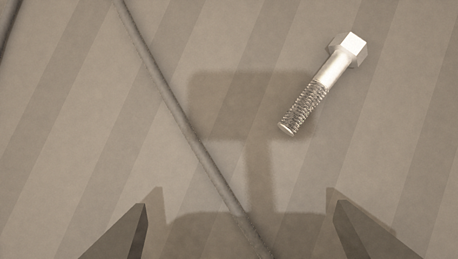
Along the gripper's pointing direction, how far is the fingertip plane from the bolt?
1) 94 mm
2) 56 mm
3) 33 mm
2)
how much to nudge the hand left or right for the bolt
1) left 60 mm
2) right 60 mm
2)
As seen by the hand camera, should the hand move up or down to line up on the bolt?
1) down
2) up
2)
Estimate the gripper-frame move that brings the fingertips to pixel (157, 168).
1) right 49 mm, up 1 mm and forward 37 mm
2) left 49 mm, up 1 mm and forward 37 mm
2)
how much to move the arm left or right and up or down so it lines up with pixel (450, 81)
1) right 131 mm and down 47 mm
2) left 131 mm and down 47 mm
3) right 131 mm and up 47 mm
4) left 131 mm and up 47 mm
3)
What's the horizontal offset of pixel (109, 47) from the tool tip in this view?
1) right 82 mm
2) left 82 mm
2)
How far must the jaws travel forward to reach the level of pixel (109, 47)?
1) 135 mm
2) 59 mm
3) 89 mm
3)
